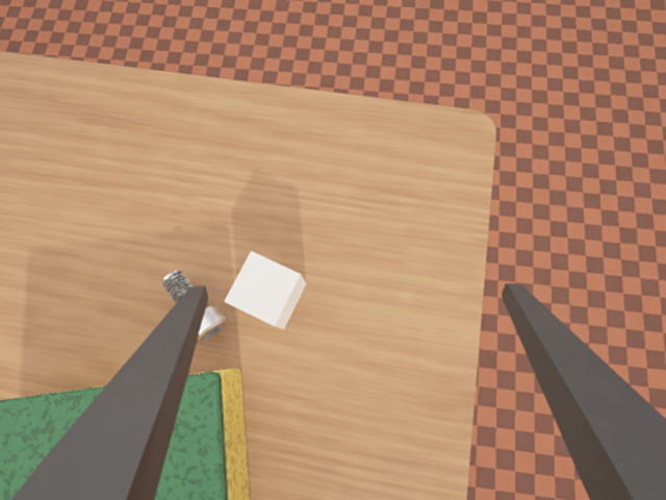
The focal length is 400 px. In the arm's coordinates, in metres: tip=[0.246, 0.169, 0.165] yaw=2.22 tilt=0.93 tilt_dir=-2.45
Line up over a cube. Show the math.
Cube: pixel (266, 291)
Spot straight below the gripper: (353, 314)
Offset right in the image ≈ -0.041 m
Offset up in the image ≈ 0.009 m
Image right, in the arm's axes = (cos(yaw), sin(yaw)) = (cos(2.22), sin(2.22)) = (-0.605, 0.797)
Image up, in the arm's axes = (-sin(yaw), cos(yaw)) = (-0.797, -0.605)
Move = offset right · image right + offset up · image up = -0.041 · (-0.605, 0.797) + 0.009 · (-0.797, -0.605) = (0.018, -0.038) m
New position = tip + move = (0.246, 0.169) + (0.018, -0.038) = (0.264, 0.131) m
Length of the move = √(0.018² + (-0.038)²) = 0.042 m
Lined up already (within 0.02 m)? 0.042 ≥ 0.02, so no
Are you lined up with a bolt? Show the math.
Bolt: pixel (212, 314)
Spot straight below the gripper: (353, 314)
Offset right in the image ≈ -0.069 m
Offset up in the image ≈ 0.001 m
Image right, in the arm's axes = (cos(yaw), sin(yaw)) = (cos(2.22), sin(2.22)) = (-0.605, 0.797)
Image up, in the arm's axes = (-sin(yaw), cos(yaw)) = (-0.797, -0.605)
Move = offset right · image right + offset up · image up = -0.069 · (-0.605, 0.797) + 0.001 · (-0.797, -0.605) = (0.041, -0.056) m
New position = tip + move = (0.246, 0.169) + (0.041, -0.056) = (0.287, 0.113) m
Length of the move = √(0.041² + (-0.056)²) = 0.069 m
Lined up (within 0.02 m)? 0.069 ≥ 0.02, so no
